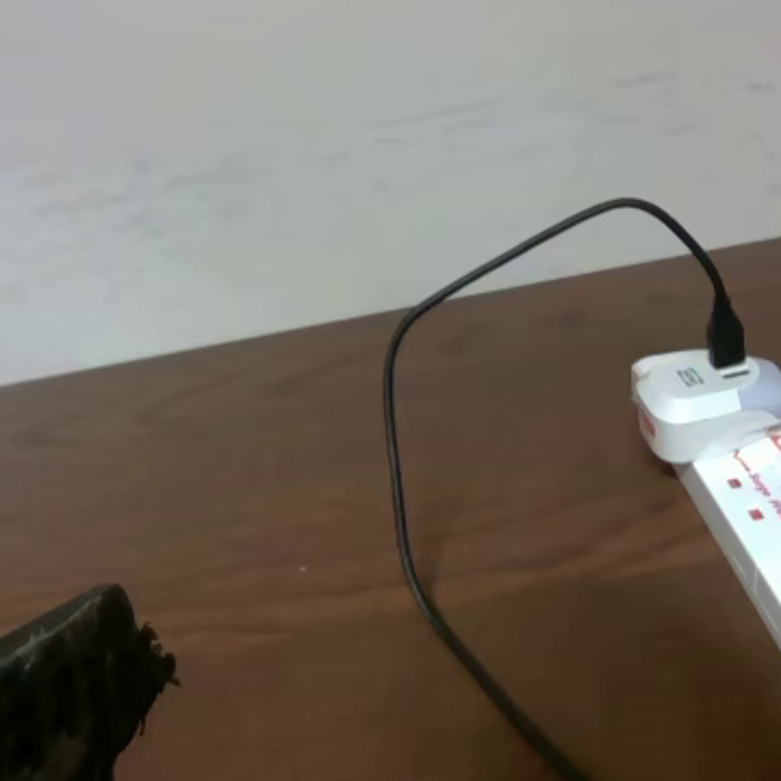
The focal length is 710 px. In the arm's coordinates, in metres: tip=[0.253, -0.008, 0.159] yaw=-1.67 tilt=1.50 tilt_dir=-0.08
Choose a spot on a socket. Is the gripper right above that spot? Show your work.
Socket: pixel (777, 510)
Where the gripper would land: below the picture
Error right in the picture ≈ 0.107 m
Error up in the picture ≈ 0.178 m
Picture right, in the arm's axes = (cos(yaw), sin(yaw)) = (cos(-1.67), sin(-1.67)) = (-0.099, -0.995)
Picture up, in the arm's axes = (-sin(yaw), cos(yaw)) = (0.995, -0.099)
Move = error right * picture right + error up * picture up = 0.107 * (-0.099, -0.995) + 0.178 * (0.995, -0.099) = (0.167, -0.124) m
New position = tip + move = (0.253, -0.008) + (0.167, -0.124) = (0.420, -0.132) m
Distance to move = sqrt(0.167^2 + (-0.124)^2) = 0.208 m
Lined up (within 0.02 m)? 0.208 >= 0.02, so no
